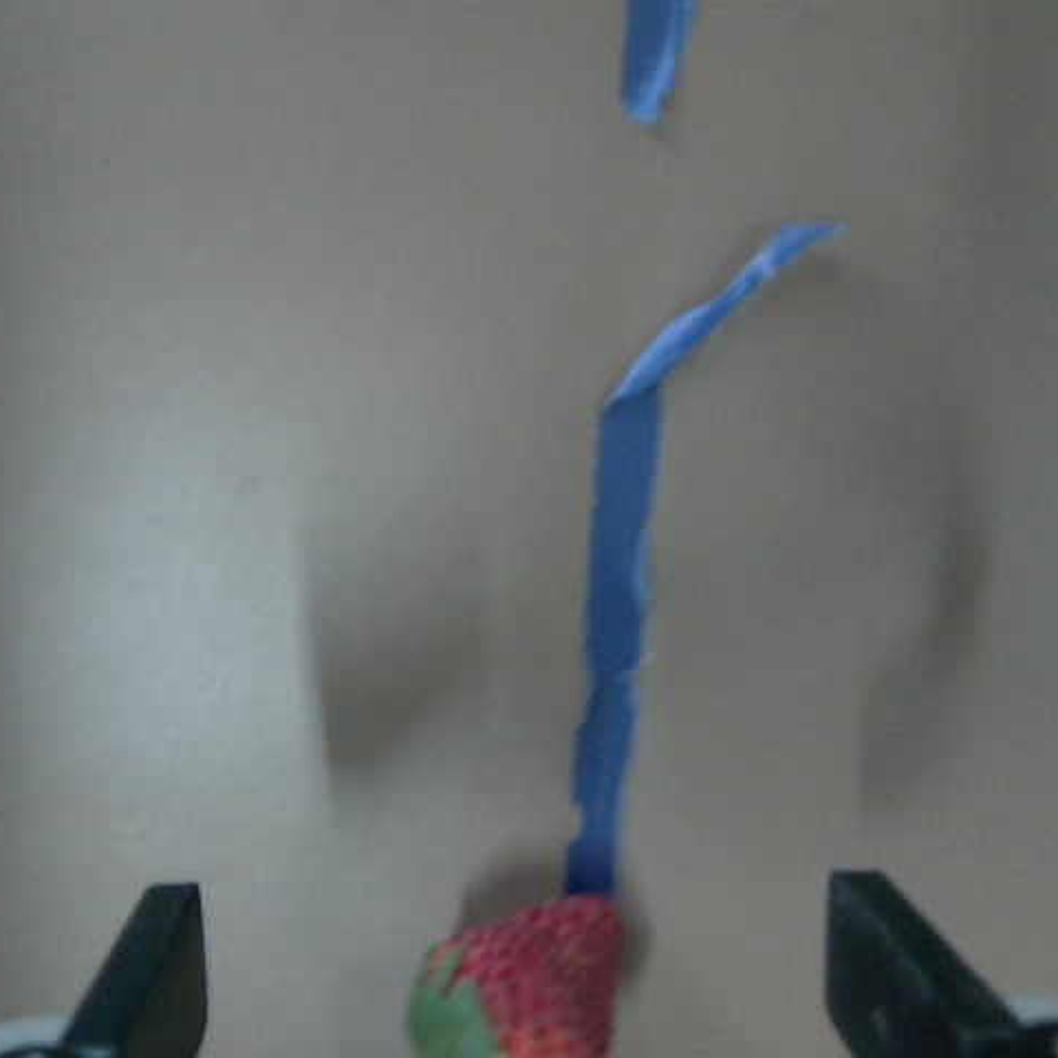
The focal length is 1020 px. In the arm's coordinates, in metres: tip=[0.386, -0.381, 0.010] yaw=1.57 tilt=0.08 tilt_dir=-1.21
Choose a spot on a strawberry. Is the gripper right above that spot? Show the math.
Strawberry: at (519, 986)
Going straight down, the gripper lands at: (510, 848)
Gap right in the picture ≈ 0.002 m
Gap up in the picture ≈ -0.014 m
Picture right, in the arm's axes = (cos(yaw), sin(yaw)) = (cos(1.57), sin(1.57)) = (0.001, 1.000)
Picture up, in the arm's axes = (-sin(yaw), cos(yaw)) = (-1.000, 0.001)
Move = gap right · picture right + gap up · picture up = 0.002 · (0.001, 1.000) + (-0.014) · (-1.000, 0.001) = (0.014, 0.002) m
Target = tip + move = (0.386, -0.381) + (0.014, 0.002) = (0.400, -0.379) m
Length of the move = √(0.014² + 0.002²) = 0.014 m
Lined up (within 0.02 m)? 0.014 < 0.02, so yes
